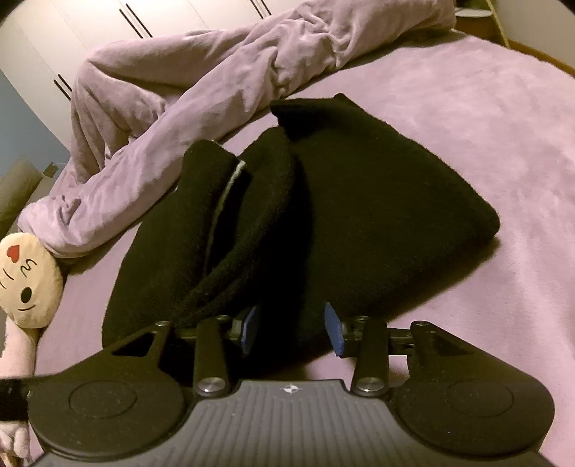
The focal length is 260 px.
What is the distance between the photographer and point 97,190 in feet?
1.64

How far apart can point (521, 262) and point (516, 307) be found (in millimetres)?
34

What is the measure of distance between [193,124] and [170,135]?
0.05 meters

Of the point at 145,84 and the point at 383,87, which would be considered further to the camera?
the point at 145,84

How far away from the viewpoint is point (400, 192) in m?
0.17

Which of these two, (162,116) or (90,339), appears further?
(162,116)

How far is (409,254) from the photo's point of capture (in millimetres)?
144

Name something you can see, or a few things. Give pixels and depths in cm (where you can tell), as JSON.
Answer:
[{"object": "black garment", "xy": [359, 201]}, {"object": "purple bed cover", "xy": [467, 119], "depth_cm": 23.1}]

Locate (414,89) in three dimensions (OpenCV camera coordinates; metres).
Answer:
(0.174, -0.221, 0.304)

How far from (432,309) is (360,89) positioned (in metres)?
0.36

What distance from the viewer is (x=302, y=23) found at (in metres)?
0.42

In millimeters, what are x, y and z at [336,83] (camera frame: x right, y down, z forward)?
(82, -292, 417)

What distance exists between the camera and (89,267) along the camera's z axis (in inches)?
20.88

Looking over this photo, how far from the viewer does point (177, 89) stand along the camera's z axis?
0.59 m

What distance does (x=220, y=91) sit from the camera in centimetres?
44.4

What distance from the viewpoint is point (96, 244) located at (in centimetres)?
50.2

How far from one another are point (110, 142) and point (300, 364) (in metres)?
0.82

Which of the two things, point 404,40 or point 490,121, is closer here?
point 490,121
